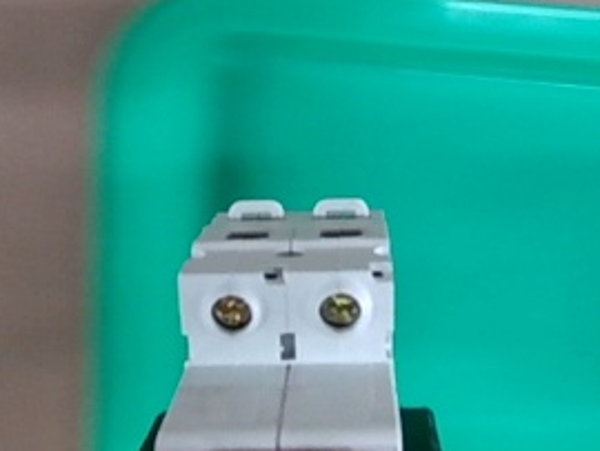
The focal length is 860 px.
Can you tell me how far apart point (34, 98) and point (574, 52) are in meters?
0.16

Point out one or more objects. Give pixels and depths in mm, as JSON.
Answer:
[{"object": "breaker", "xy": [283, 414], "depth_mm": 138}]

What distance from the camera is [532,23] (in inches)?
9.35

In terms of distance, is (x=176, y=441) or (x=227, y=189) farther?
(x=227, y=189)

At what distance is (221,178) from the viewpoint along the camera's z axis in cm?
26.9

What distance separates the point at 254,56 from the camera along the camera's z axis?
0.818 ft

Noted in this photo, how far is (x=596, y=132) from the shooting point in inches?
10.19

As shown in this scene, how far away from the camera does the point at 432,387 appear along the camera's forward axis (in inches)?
11.34

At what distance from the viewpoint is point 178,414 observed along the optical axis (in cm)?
13.9

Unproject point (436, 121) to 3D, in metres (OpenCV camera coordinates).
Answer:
(0.042, -0.032, 0.260)

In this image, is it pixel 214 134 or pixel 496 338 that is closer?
pixel 214 134

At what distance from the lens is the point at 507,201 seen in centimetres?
26.7

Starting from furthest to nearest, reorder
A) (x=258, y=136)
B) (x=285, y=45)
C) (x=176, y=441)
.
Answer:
1. (x=258, y=136)
2. (x=285, y=45)
3. (x=176, y=441)

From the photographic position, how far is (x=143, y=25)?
0.24m

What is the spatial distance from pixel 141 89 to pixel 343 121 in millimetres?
62

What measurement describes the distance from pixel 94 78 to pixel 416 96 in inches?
3.86

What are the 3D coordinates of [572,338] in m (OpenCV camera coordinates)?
(0.089, 0.037, 0.280)

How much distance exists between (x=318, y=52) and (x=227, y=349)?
0.398 ft
